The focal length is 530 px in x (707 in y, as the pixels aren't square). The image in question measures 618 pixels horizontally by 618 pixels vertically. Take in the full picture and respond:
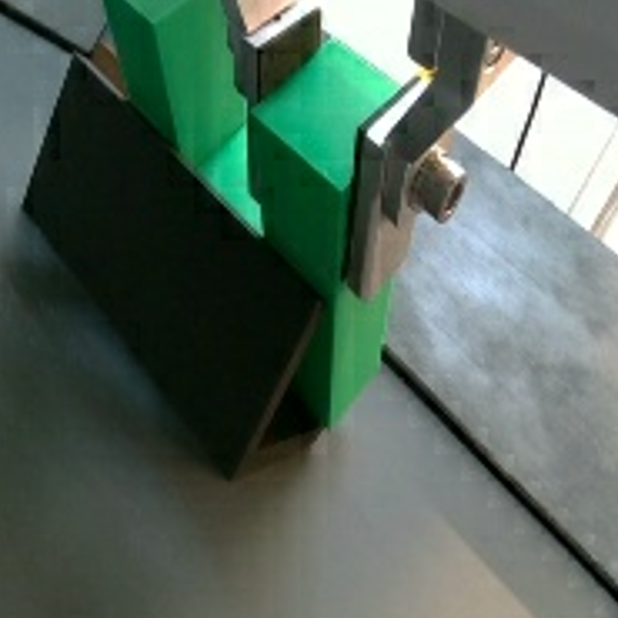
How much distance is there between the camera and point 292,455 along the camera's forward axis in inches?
7.43

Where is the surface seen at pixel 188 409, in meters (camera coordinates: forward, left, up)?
(0.160, 0.037, -0.023)

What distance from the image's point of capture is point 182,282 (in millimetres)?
162

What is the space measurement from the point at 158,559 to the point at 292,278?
65 mm

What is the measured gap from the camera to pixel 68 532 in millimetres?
104

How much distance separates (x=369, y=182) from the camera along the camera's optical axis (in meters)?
0.113

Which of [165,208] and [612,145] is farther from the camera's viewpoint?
[612,145]

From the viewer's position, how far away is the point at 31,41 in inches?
16.43

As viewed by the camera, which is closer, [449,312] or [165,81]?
[165,81]

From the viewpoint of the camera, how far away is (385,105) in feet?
0.370

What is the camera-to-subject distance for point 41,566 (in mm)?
95

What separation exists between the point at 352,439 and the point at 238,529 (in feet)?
0.341

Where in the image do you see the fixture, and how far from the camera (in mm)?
(158, 278), 166 mm

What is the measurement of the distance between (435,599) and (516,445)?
0.192 meters

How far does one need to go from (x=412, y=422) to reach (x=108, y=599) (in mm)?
239

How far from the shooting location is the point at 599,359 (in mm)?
384

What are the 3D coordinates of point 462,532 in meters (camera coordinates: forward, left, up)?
(0.238, -0.070, -0.076)

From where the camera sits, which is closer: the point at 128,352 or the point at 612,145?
the point at 128,352
